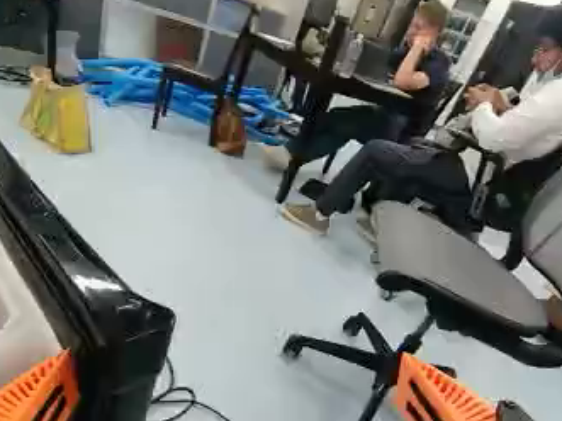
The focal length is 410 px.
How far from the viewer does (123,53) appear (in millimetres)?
3589

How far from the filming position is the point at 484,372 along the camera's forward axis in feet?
5.589

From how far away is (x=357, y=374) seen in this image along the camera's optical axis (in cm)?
139.7

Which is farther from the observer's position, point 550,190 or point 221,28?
point 221,28

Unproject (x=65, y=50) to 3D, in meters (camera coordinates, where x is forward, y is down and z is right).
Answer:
(3.122, -1.193, -1.624)

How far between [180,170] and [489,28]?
6118mm

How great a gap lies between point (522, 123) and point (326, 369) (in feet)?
3.585

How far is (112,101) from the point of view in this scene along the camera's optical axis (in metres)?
3.208

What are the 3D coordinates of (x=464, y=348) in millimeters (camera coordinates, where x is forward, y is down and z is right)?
(1817, 625, 818)

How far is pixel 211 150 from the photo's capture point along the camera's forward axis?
3.028 m

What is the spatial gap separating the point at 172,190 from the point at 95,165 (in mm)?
433

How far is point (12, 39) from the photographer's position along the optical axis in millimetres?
3021

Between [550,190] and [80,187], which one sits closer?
[550,190]

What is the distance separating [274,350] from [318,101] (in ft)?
4.755

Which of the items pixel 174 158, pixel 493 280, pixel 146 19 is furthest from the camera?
pixel 146 19

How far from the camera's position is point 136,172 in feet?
7.446

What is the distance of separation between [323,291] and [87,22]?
2903 millimetres

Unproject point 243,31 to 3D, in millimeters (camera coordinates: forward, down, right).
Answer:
(3015, -1205, -268)

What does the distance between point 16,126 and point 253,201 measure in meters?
1.436

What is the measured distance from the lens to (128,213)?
1.854m

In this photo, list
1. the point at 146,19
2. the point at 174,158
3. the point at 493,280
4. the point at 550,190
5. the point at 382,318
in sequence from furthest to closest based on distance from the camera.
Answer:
the point at 146,19 → the point at 174,158 → the point at 382,318 → the point at 550,190 → the point at 493,280

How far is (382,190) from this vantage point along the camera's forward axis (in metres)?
2.331

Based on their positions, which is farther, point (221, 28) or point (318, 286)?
point (221, 28)
